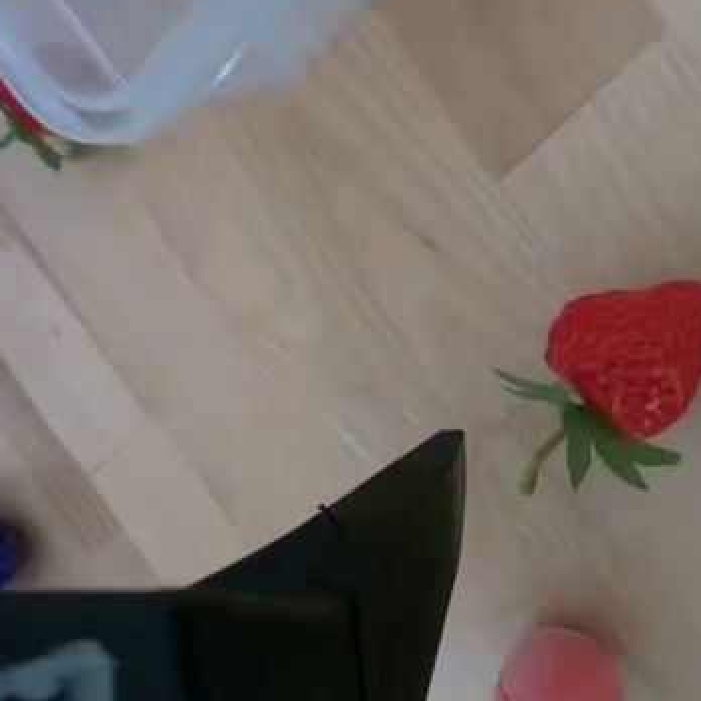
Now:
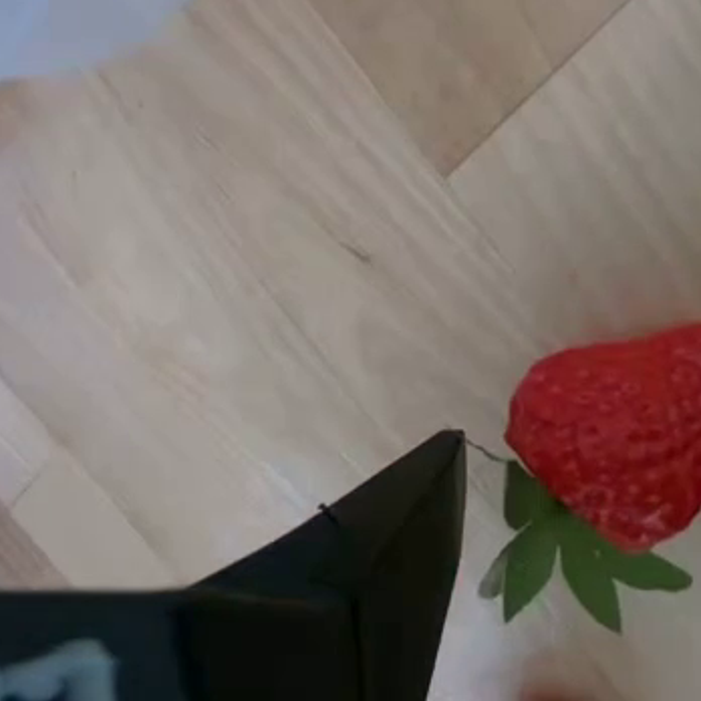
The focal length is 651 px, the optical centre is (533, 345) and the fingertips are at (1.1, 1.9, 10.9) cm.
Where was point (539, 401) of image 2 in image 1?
[568, 326]
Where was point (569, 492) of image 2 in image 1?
[591, 385]
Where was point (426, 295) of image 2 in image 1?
[476, 269]
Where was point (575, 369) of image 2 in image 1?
[591, 307]
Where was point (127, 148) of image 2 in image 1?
[248, 164]
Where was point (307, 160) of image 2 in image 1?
[392, 169]
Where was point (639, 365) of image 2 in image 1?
[642, 302]
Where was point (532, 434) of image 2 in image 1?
[564, 347]
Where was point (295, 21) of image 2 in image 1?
[393, 70]
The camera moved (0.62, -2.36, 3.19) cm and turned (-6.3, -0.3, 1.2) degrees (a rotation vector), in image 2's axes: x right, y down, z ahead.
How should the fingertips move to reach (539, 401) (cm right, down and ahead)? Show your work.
Same point in image 1: (568, 326)
Lens distortion: small
Corrected for the turn = (568, 326) rotated by (6.3, 0.3, -1.2) degrees = (571, 253)
Disparity in y = 253 − 401 = -148 px
Pixels from centre = 253 − 345 = -92 px
Depth = (focal length × move down − pixels from centre × move ahead) ÷ disparity = (651 × (-2.36) − (-92) × 3.19) ÷ (-148) = (-1536.36 − (-293.48)) ÷ (-148) = -1242.88 ÷ (-148) = 8.4 cm
Right of the camera = (x − centre x) × depth ÷ focal length = (539 − 533) × 8.4 ÷ 651 = 0.1 cm
Down from the camera = (y − centre y) × depth ÷ focal length = (401 − 345) × 8.4 ÷ 651 = 0.7 cm
Offset = (right, down, depth) − fingertips = (0.1, 0.7, 8.4) − (1.1, 1.9, 10.9) = (-1.0, -1.2, -2.5) cm
Is that point where the fingertips would close? no
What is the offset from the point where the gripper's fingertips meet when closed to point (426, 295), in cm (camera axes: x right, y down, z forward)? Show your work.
Same point in image 1: (476, 269)
Lens distortion: small
Corrected for the turn = (476, 269) rotated by (6.3, 0.3, -1.2) degrees = (476, 196)
Disparity in y = 196 − 295 = -99 px
Pixels from centre = 196 − 345 = -149 px
Depth = (focal length × move down − pixels from centre × move ahead) ÷ disparity = (651 × (-2.36) − (-149) × 3.19) ÷ (-99) = (-1536.36 − (-475.31)) ÷ (-99) = -1061.05 ÷ (-99) = 10.7 cm
Right of the camera = (x − centre x) × depth ÷ focal length = (426 − 533) × 10.7 ÷ 651 = -1.8 cm
Down from the camera = (y − centre y) × depth ÷ focal length = (295 − 345) × 10.7 ÷ 651 = -0.8 cm
Offset = (right, down, depth) − fingertips = (-1.8, -0.8, 10.7) − (1.1, 1.9, 10.9) = (-2.9, -2.7, -0.2) cm
Is that point where the fingertips would close? no
